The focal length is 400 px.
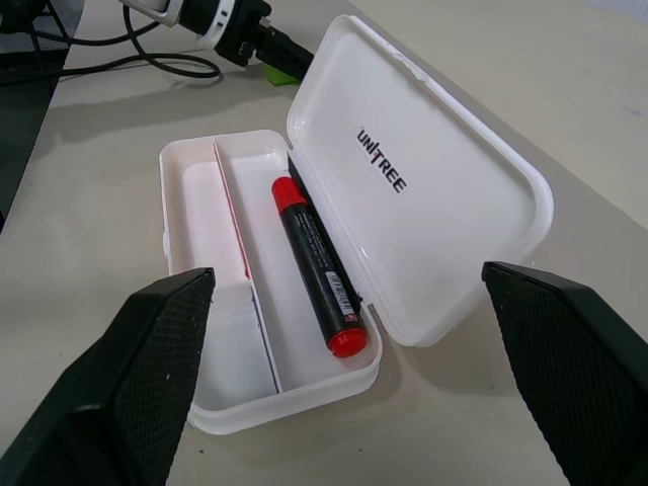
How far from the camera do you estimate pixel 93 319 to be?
0.189 metres

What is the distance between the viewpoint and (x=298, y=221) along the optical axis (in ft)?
0.719

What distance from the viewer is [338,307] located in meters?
0.179

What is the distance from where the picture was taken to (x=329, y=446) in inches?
6.09

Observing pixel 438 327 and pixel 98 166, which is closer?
pixel 438 327

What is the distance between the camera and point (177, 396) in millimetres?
76

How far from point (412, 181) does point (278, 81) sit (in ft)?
0.798

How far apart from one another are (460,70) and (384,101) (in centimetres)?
26.1

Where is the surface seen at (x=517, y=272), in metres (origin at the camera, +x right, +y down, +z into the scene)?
(0.044, 0.006, 0.089)

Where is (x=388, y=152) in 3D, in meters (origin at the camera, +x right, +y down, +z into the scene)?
(0.034, -0.045, 0.197)

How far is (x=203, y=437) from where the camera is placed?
0.154 meters

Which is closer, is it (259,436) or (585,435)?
(585,435)

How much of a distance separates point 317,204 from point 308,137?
0.184ft

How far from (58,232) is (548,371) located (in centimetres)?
25.1

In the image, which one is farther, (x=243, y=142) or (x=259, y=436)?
(x=243, y=142)

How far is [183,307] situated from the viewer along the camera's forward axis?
8.1 cm

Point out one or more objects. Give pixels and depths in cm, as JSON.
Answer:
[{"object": "red marker", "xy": [315, 265], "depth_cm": 19.7}]

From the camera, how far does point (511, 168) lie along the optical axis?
5.44 inches
